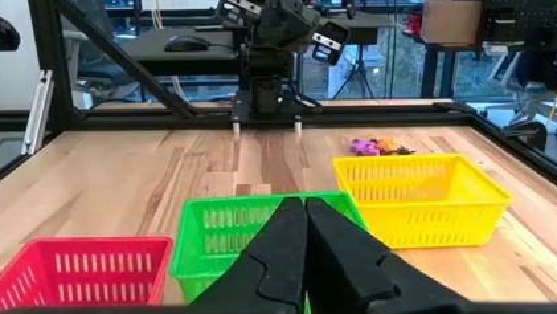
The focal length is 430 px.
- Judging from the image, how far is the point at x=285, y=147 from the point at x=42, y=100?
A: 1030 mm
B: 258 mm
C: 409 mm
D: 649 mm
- C
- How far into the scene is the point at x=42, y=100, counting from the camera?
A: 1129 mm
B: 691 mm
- B
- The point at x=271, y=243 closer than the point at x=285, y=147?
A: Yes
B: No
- A
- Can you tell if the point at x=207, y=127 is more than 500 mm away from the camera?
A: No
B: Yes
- B
